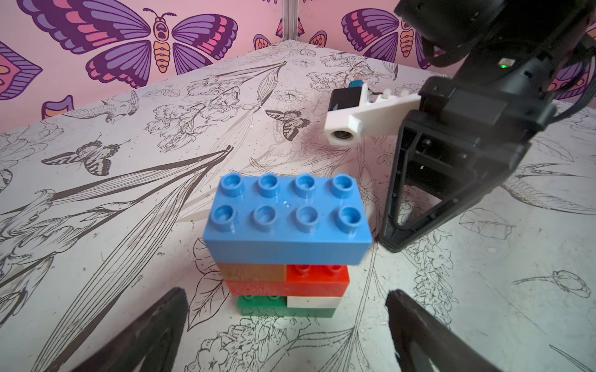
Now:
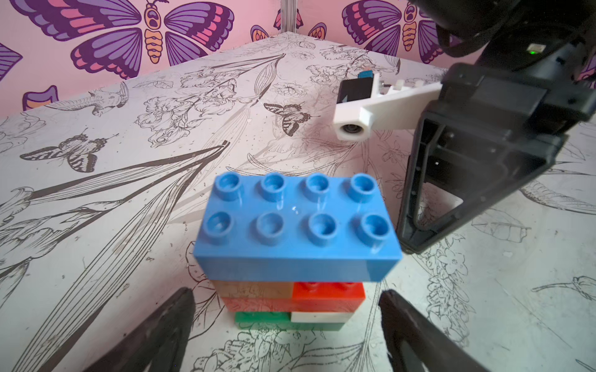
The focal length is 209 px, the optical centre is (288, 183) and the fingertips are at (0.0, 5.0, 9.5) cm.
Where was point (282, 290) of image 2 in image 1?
[277, 272]
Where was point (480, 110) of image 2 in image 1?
[452, 120]
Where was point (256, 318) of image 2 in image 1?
[257, 304]
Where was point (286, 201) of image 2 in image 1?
[279, 197]
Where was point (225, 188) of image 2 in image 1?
[229, 186]
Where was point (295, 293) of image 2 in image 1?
[289, 277]
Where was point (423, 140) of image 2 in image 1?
[403, 146]
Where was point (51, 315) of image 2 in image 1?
[75, 301]
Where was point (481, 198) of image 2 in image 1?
[453, 200]
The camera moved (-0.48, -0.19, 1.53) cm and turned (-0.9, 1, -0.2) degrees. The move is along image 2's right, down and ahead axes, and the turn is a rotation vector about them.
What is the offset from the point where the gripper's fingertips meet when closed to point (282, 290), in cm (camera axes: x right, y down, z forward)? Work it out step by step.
Match in image 1: (277, 272)
Lens distortion: small
Without the rotation = (277, 272) rotated by (0.9, -1, 0.2) degrees = (273, 268)
Shift in y = 268 − 290 = -22 px
Pixels from centre = 268 − 183 = 85 px
Depth = (focal length × move down − pixels from centre × move ahead) ÷ shift = (209 × (-0.19) − 85 × 1.53) ÷ (-22) = (-39.71 − 130.05) ÷ (-22) = -169.76 ÷ (-22) = 7.7 cm
Right of the camera ≈ -0.2 cm
Down from the camera ≈ 3.7 cm
From the fingertips = (right, down, depth) − fingertips = (-0.2, 3.7, 7.7) − (0.0, 5.0, 9.5) = (-0.2, -1.3, -1.8) cm
Is that point where the fingertips would close? no
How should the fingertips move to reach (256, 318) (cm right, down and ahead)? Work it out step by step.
Match in image 1: (257, 304)
Lens distortion: small
Without the rotation = (257, 304) rotated by (0.9, -1, 0.2) degrees = (253, 300)
Shift in y = 300 − 318 = -18 px
Pixels from centre = 300 − 183 = 117 px
Depth = (focal length × move down − pixels from centre × move ahead) ÷ shift = (209 × (-0.19) − 117 × 1.53) ÷ (-18) = (-39.71 − 179.01) ÷ (-18) = -218.72 ÷ (-18) = 12.2 cm
Right of the camera ≈ -1.9 cm
Down from the camera ≈ 7.4 cm
From the fingertips = (right, down, depth) − fingertips = (-1.9, 7.4, 12.2) − (0.0, 5.0, 9.5) = (-1.9, 2.4, 2.7) cm
Is that point where the fingertips would close? no
